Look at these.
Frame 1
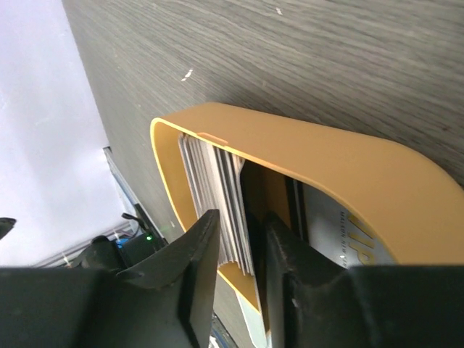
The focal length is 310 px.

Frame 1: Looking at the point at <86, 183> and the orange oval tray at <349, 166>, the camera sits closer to the orange oval tray at <349, 166>.
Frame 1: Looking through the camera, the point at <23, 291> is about 33 millimetres away.
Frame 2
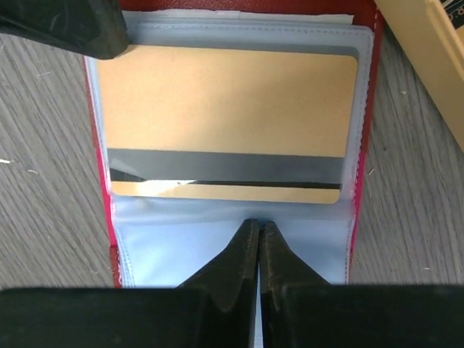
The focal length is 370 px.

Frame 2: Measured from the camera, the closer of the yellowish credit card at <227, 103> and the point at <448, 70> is the point at <448, 70>.
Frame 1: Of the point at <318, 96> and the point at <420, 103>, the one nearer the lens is the point at <420, 103>.
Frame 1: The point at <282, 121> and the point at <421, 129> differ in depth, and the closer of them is the point at <421, 129>.
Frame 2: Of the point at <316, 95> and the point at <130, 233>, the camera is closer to the point at <316, 95>.
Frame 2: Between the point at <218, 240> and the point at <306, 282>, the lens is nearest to the point at <306, 282>.
